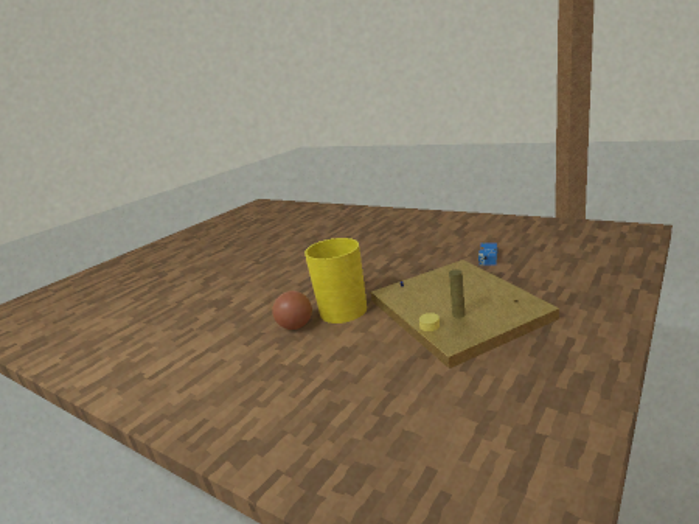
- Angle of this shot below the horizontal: 23 degrees
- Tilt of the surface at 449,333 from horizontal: 0 degrees
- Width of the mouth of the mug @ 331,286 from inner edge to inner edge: 2.9 inches
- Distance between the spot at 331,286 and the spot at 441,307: 6.3 inches
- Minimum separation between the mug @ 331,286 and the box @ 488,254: 8.5 inches
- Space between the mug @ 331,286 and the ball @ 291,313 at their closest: 0.4 inches
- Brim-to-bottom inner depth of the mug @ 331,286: 3.9 inches
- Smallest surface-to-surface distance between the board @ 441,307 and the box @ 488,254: 1.1 inches
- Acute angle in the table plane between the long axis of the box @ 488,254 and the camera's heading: 23 degrees
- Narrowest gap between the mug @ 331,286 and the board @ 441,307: 0.4 inches
